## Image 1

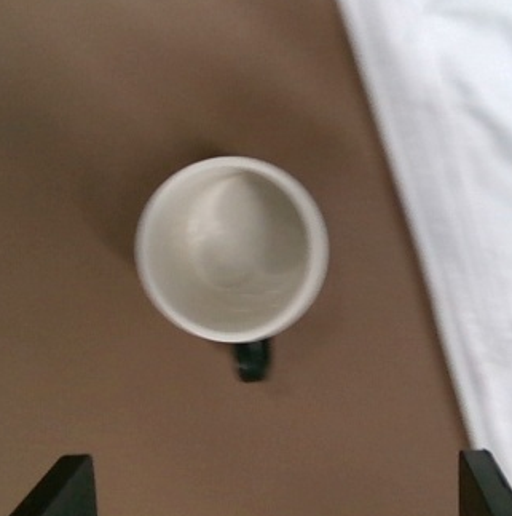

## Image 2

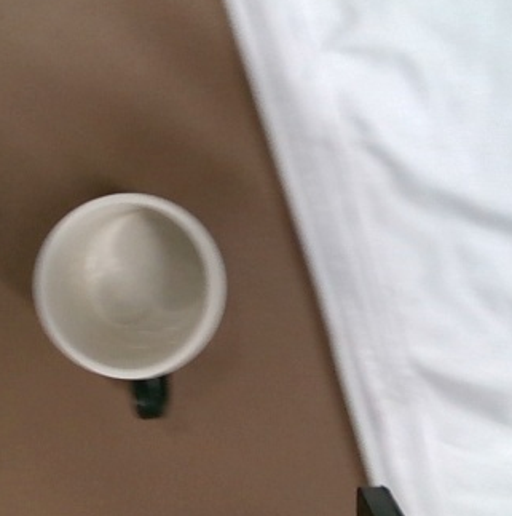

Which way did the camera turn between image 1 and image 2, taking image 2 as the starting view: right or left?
left
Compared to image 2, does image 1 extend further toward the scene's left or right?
left
